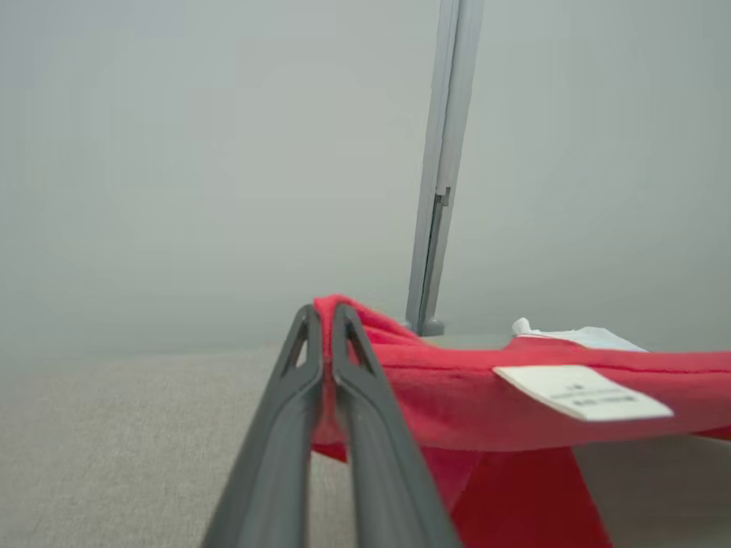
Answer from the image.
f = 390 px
**Depth to the point at <98, 481>, please. Measure in mm.**
approximately 246 mm

**Distance between the point at <225, 174> and the point at <666, 278> please
Measure in mm.**
approximately 923 mm

**Estimate the camera's range to the point at <341, 170>. Measure in mm.**
approximately 638 mm

**Which sits further from the lens, the point at <542, 309> or the point at <225, 174>?**
the point at <542, 309>

**Depth to the point at <598, 283>, please. Measure in mm.**
approximately 836 mm

**Estimate how far the point at <98, 481> lies from the point at <598, 283> in the physical scene. Measure in mm.**
approximately 903 mm

